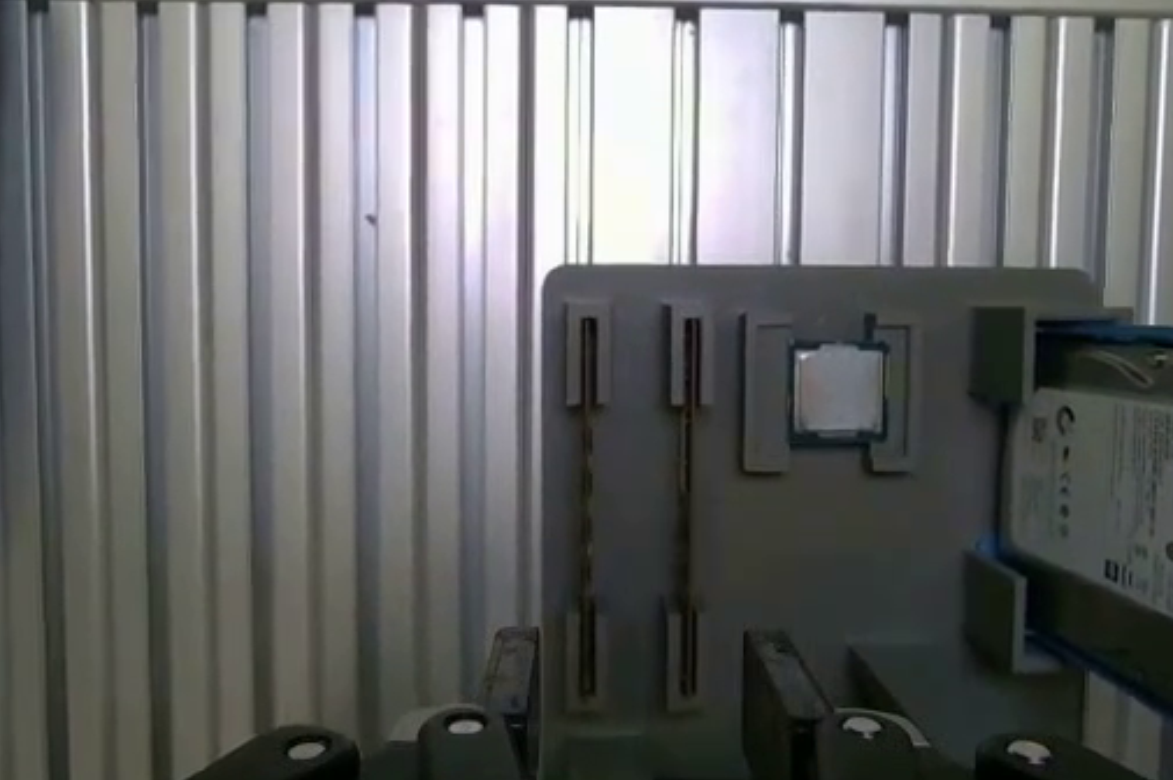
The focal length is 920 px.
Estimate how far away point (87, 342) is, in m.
0.34
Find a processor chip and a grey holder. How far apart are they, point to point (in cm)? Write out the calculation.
Processor chip: pixel (837, 391), depth ≈ 32.8 cm
Grey holder: pixel (765, 574), depth ≈ 34.3 cm
Gap across the image ≈ 7.2 cm
Depth gap = 34.3 - 32.8 = 1.5 cm
Distance = √(gap across the image² + depth gap²) = √(7.2² + 1.5²) = 7.4 cm
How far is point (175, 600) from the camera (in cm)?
34.7
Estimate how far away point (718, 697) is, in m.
0.34
